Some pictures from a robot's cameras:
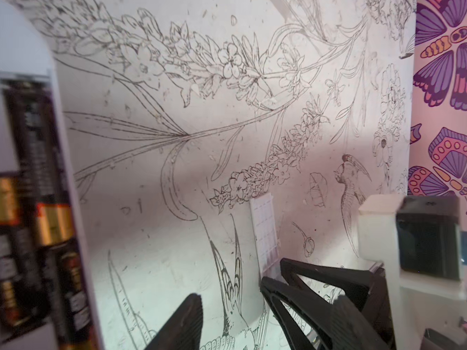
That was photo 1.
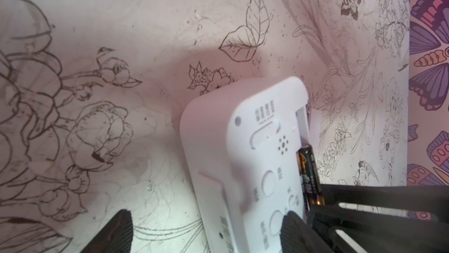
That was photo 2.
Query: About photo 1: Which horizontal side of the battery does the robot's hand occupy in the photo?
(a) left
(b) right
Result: (b) right
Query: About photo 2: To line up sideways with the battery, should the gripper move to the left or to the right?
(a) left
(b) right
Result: (b) right
